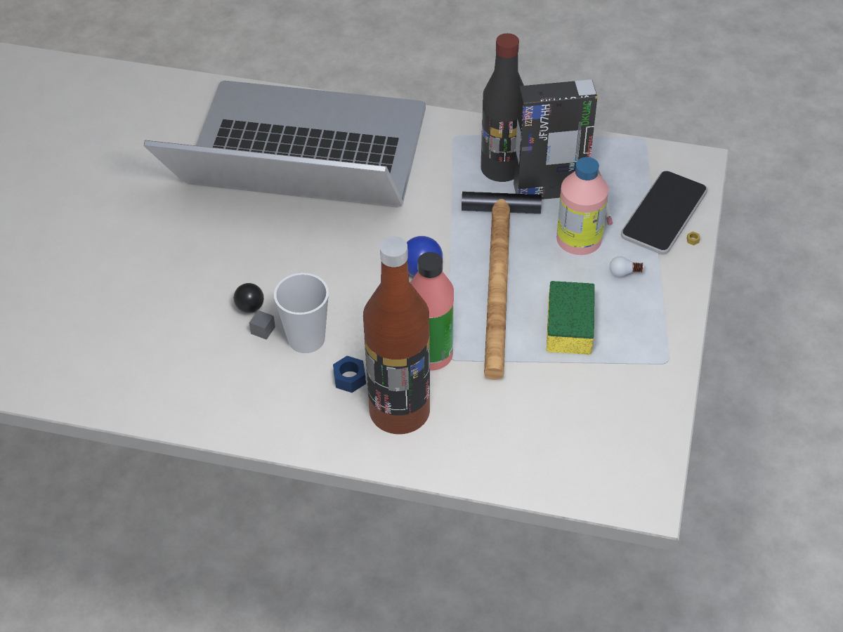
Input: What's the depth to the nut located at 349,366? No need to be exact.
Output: 6 ft
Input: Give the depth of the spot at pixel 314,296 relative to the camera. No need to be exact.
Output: 6 ft
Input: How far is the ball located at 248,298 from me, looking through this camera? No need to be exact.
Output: 6 ft
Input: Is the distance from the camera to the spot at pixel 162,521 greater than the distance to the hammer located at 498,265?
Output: yes
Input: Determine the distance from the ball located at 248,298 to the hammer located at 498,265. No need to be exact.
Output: 1 ft
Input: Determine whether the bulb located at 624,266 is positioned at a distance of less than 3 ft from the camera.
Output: no
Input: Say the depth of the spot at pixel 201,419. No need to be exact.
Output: 6 ft
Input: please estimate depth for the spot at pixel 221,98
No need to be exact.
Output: 7 ft
